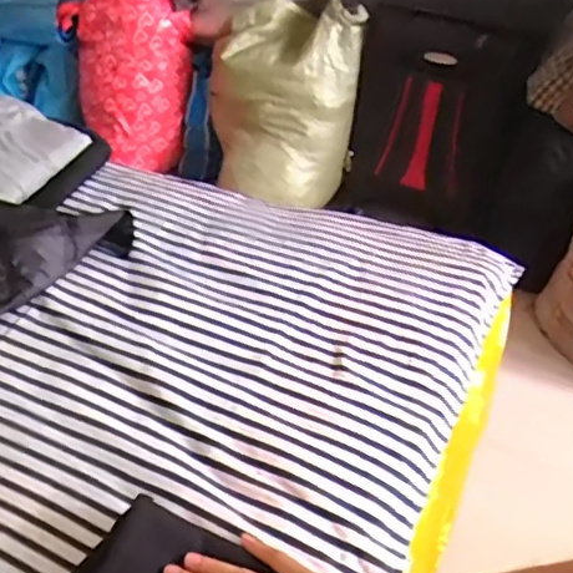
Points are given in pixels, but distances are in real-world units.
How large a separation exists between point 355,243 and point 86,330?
1.175 ft

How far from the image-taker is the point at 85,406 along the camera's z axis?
28.42 inches

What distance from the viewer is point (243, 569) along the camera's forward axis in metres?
0.56

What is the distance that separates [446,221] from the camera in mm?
1703

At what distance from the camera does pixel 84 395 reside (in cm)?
73.4

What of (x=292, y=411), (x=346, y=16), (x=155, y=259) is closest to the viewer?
(x=292, y=411)

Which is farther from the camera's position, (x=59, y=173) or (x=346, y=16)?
(x=346, y=16)

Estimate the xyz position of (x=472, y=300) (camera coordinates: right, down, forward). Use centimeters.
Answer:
(22.2, 1.8, 86.6)

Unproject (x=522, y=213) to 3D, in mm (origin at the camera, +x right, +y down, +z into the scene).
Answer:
(513, -158, 1590)

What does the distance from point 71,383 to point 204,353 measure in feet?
0.49

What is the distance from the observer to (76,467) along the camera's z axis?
0.66 meters

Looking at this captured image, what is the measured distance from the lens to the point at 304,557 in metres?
0.60

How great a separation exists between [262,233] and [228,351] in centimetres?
22.7

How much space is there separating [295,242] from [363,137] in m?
0.81

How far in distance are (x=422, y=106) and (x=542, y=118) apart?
0.26 metres

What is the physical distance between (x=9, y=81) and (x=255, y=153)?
2.755 ft

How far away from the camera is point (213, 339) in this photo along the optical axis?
0.80 m

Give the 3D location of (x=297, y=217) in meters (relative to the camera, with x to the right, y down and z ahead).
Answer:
(0.014, -0.097, 0.999)

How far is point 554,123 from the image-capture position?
4.592 feet

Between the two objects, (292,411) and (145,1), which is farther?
(145,1)

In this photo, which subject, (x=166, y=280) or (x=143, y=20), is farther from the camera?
(x=143, y=20)

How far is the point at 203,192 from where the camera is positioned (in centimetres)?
106.4

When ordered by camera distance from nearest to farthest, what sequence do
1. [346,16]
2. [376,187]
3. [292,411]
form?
[292,411], [346,16], [376,187]
